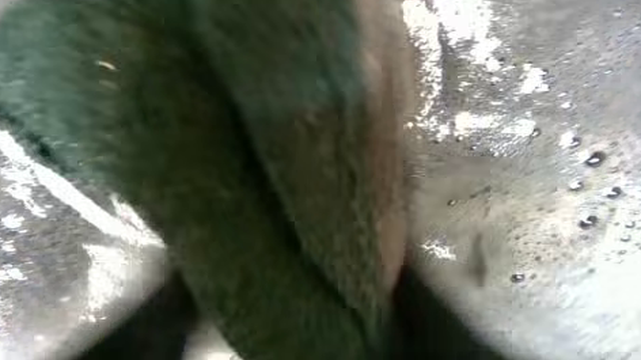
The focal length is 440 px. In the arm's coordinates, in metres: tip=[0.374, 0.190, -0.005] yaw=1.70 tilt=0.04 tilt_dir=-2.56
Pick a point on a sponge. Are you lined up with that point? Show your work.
Sponge: at (190, 72)
Going straight down, the gripper lands at: (292, 274)
Gap right in the picture ≈ -0.017 m
Gap up in the picture ≈ 0.047 m
Picture right, in the arm's axes = (cos(yaw), sin(yaw)) = (cos(1.70), sin(1.70)) = (-0.129, 0.992)
Picture up, in the arm's axes = (-sin(yaw), cos(yaw)) = (-0.992, -0.129)
Move = gap right × picture right + gap up × picture up = -0.017 × (-0.129, 0.992) + 0.047 × (-0.992, -0.129) = (-0.044, -0.023) m
New position = tip + move = (0.374, 0.190) + (-0.044, -0.023) = (0.330, 0.167) m
Distance to move = √((-0.044)² + (-0.023)²) = 0.050 m
Lined up (within 0.02 m)? 0.050 ≥ 0.02, so no
